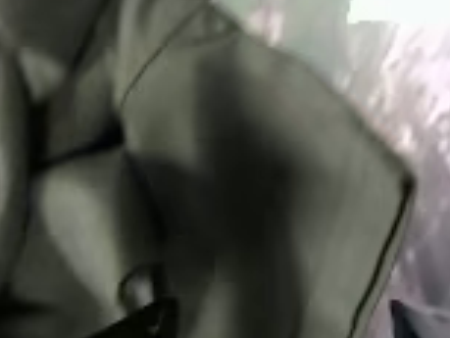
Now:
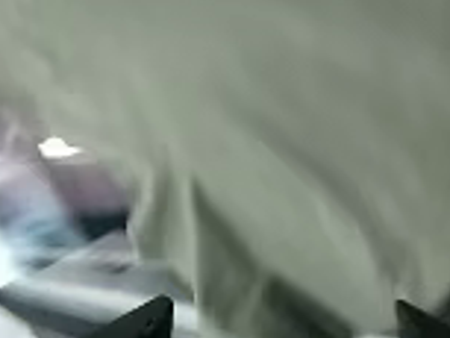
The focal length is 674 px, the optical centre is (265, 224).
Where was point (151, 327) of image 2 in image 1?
on the gripper
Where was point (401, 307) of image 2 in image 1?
on the gripper
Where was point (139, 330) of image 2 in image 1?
on the gripper
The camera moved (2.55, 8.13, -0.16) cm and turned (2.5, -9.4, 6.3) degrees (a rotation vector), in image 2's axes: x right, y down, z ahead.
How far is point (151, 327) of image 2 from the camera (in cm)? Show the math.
Match in image 1: it moves with the camera, so can't triangulate
Depth ≈ 14.6 cm
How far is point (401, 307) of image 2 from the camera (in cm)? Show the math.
Match in image 1: it moves with the camera, so can't triangulate
Depth ≈ 16.2 cm
